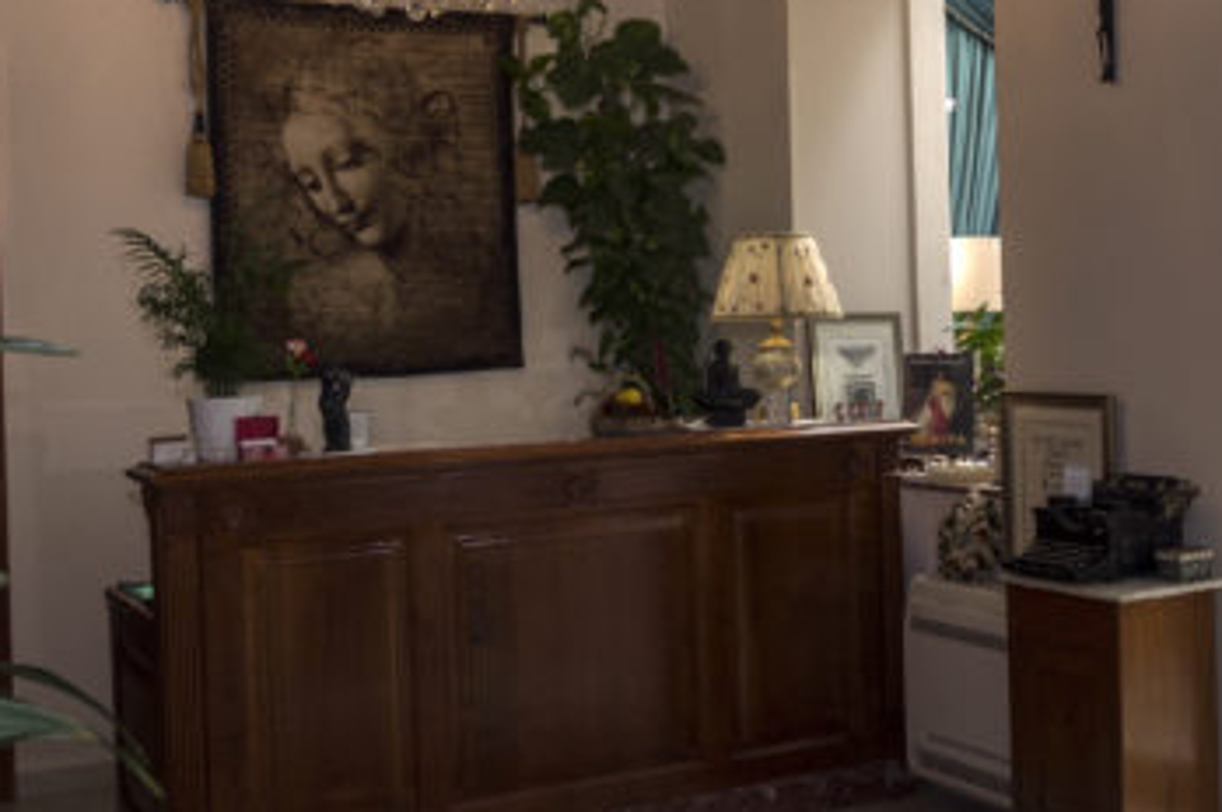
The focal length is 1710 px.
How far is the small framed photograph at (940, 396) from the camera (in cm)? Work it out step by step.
Endpoints: (944, 349), (944, 455)
Physical size ≈ 34.4 cm
Size in pixels = 455 - 349 = 106 px
Distance from the camera = focal length × physical size / size in pixels = 1710 × 34.4 / 106 = 554.9 cm
